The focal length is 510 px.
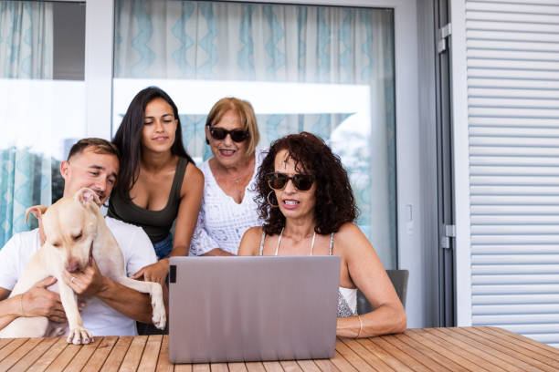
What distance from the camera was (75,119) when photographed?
2.86m

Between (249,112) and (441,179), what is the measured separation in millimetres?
1158

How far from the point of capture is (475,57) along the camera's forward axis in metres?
2.79

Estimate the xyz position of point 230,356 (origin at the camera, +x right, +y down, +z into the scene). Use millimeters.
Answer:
(-125, 437, 1309)

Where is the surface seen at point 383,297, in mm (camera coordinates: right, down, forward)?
(360, 389, 1782)

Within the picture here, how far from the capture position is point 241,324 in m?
1.29

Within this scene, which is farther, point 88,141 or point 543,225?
point 543,225

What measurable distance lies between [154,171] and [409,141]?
1529 millimetres

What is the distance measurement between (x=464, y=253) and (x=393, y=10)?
1523 mm

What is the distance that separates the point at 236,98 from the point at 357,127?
2.57ft

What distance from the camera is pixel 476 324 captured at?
108 inches

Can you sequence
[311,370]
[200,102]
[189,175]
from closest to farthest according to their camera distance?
1. [311,370]
2. [189,175]
3. [200,102]

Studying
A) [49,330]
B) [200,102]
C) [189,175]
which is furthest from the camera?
[200,102]

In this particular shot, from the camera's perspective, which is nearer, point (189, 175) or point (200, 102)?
point (189, 175)

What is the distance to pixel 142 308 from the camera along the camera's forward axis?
2.06 meters

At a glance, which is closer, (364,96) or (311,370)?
(311,370)

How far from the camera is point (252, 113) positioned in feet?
8.73

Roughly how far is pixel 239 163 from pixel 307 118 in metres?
0.63

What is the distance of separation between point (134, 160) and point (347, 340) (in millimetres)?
1333

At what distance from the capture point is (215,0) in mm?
2975

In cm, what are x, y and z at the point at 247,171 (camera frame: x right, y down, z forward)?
(-16, -7, 265)

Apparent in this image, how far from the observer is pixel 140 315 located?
6.80 feet

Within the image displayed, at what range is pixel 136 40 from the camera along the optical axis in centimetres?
291
